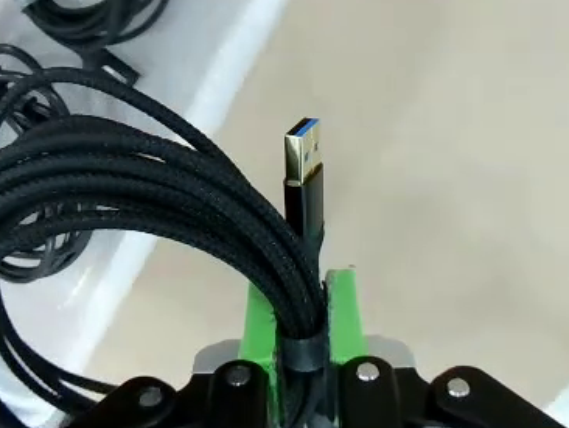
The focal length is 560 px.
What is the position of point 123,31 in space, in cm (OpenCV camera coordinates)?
(-9.1, -10.1, 29.7)

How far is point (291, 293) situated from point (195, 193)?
33mm

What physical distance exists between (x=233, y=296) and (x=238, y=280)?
1.3 cm

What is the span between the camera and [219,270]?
37.6 cm

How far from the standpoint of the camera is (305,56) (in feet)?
1.04

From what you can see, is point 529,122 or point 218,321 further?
point 218,321

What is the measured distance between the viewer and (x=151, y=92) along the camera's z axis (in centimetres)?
31.9

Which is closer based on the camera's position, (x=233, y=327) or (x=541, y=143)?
(x=541, y=143)

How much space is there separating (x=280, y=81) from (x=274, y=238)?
21.3 cm

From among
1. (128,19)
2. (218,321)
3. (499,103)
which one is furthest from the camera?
(218,321)

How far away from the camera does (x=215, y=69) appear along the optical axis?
0.21 metres

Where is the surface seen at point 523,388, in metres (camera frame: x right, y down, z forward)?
(0.187, 0.141, 0.407)

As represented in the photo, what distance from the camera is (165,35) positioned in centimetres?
30.5

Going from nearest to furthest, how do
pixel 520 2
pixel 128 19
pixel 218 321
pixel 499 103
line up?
pixel 128 19 < pixel 520 2 < pixel 499 103 < pixel 218 321

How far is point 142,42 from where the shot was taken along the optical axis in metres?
0.31

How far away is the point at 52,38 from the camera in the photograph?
0.921ft

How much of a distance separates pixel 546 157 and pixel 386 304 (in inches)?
5.71

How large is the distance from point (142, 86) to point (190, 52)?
0.04 m

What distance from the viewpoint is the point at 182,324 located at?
396 millimetres

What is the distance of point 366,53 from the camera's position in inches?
12.36

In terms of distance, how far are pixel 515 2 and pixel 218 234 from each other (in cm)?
25.8

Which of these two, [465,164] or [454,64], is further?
[465,164]

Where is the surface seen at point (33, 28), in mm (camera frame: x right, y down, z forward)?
(-153, -109, 305)
